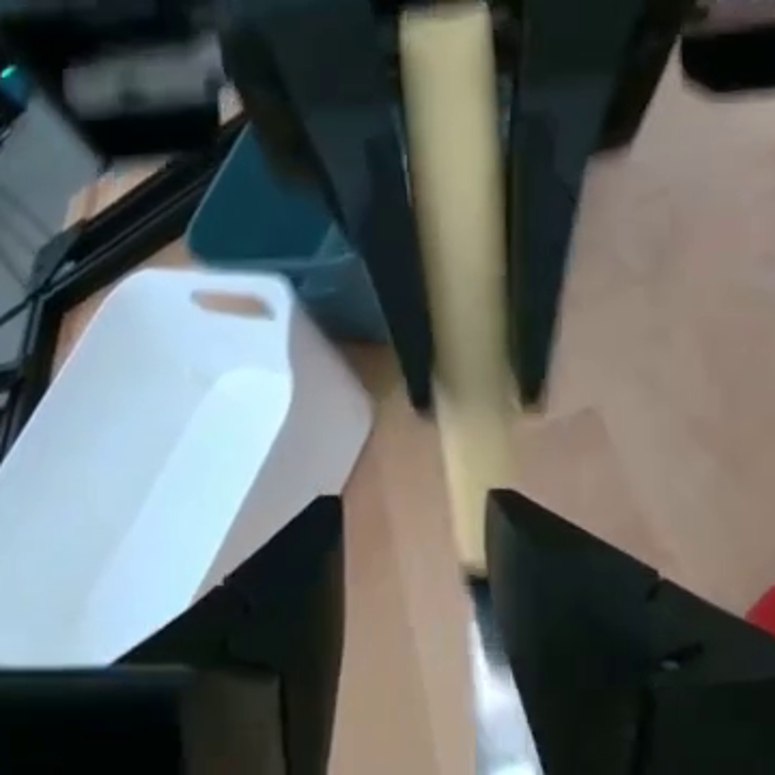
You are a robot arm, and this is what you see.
the cream handle at (451,283) vertical offset from gripper line, gripper frame	up by 3.1 cm
the cream handle at (451,283) forward distance from tips along the tool axis	2.9 cm
end effector lateral offset to the cream handle at (451,283)	right by 0.9 cm
